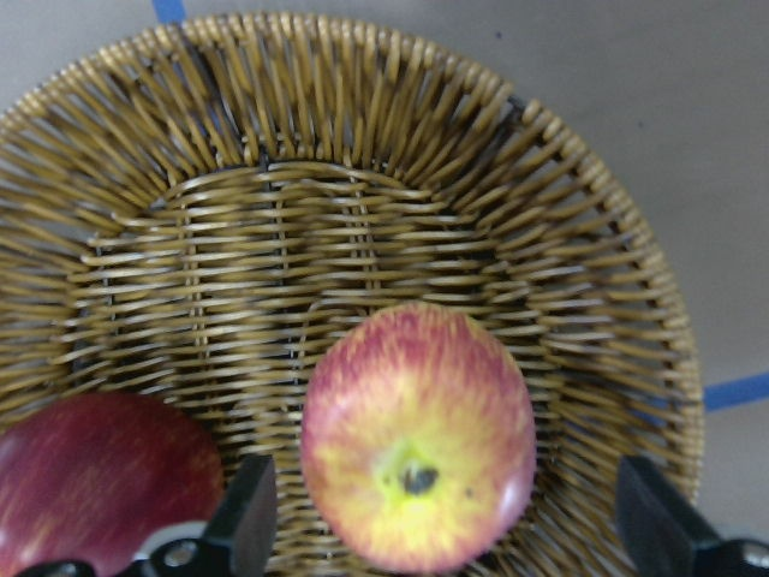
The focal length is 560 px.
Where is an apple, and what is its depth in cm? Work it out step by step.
Location: (421, 441)
Edges: (300, 437), (535, 437)
Span in the image = 535 - 300 = 235 px
Physical span ≈ 7.0 cm
Distance from the camera = focal length × physical span / span in the image = 560 × 7.0 / 235 = 16.7 cm
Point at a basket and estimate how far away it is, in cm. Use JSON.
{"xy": [231, 185], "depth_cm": 20.2}
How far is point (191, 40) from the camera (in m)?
0.17
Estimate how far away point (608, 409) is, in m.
0.20
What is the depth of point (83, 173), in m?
0.19
